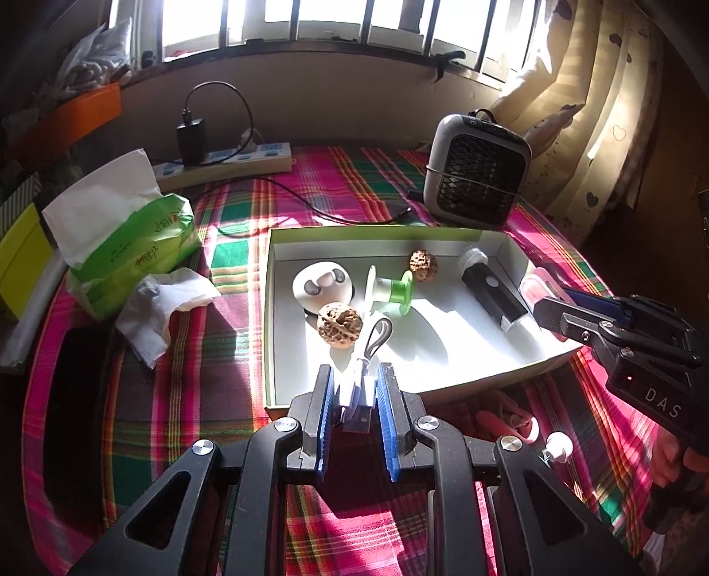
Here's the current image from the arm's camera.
For point <458, 392> versus point <245, 328>, closer to the camera is point <458, 392>.
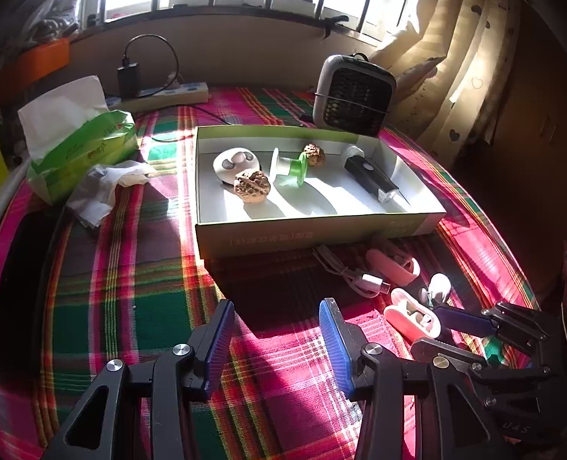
For point <207, 191> versus point <410, 186>, closer to the camera is point <207, 191>.
